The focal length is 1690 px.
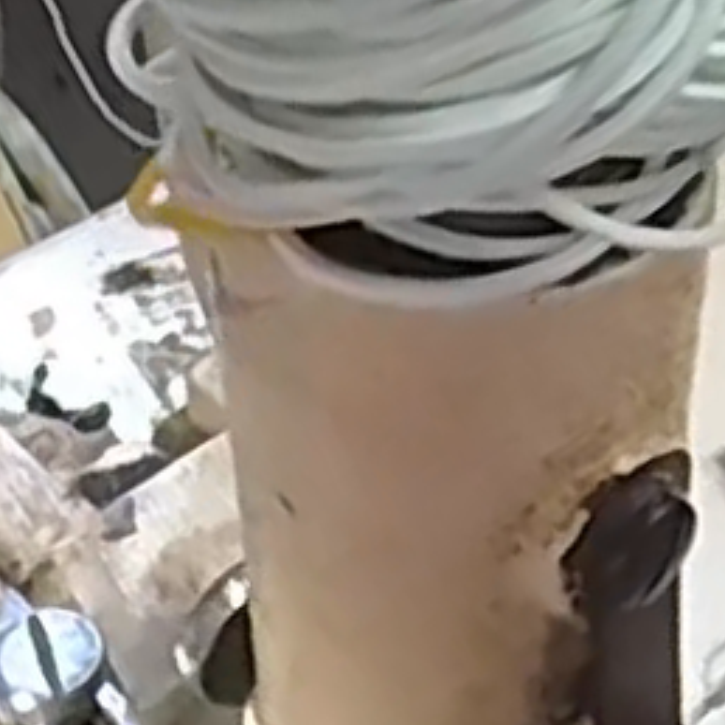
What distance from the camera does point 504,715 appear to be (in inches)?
7.33

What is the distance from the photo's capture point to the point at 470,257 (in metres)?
0.146

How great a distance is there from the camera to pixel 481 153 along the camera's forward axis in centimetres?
12.9

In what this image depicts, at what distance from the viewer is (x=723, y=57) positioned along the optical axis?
13.2cm

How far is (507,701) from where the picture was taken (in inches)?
7.28

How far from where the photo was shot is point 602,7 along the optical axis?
12.5cm

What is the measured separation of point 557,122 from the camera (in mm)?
127

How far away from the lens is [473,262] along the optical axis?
0.147 metres

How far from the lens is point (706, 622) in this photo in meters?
0.323
